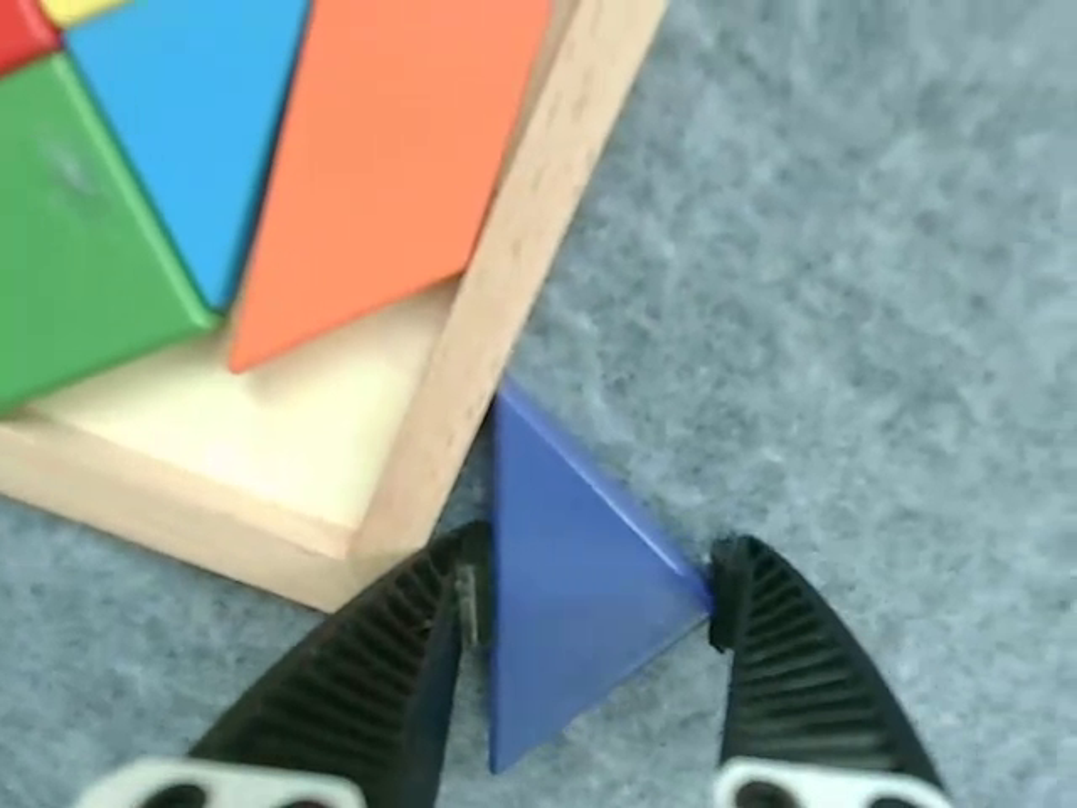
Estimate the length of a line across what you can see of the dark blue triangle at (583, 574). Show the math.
Physical size: about 3.1 cm
Endpoints: (493, 574), (707, 576)
Size in pixels = sqrt((707 - 493)^2 + (576 - 574)^2) = 214 px
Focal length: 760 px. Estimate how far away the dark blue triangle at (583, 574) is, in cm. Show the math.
Distance = focal length * physical size / size in pixels = 760 * 3.1 / 214 = 11.0 cm
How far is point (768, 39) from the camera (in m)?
0.10
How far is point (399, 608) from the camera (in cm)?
9.8
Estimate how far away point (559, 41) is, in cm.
9.5
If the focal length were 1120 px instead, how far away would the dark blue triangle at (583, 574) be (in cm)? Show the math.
Distance = focal length * physical size / size in pixels = 1120 * 3.1 / 214 = 16.2 cm
